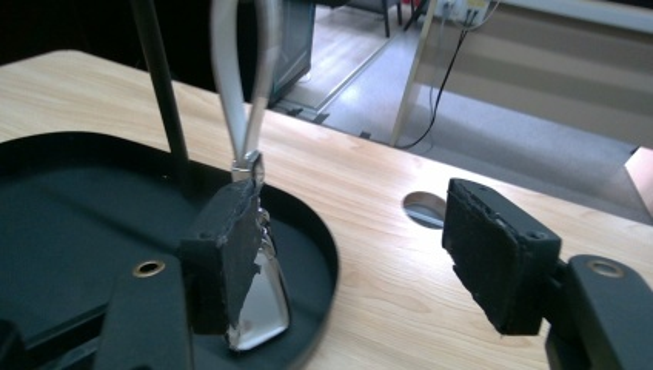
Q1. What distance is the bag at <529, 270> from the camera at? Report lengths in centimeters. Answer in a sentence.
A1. I can't tell, because I don't see any bag.

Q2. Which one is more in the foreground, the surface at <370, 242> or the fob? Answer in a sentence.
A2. It looks like the fob is nearer.

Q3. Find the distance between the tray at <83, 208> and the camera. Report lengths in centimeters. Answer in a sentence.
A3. It's 26.6 cm away.

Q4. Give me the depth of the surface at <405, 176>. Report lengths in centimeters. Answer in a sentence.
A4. That's 34.5 cm.

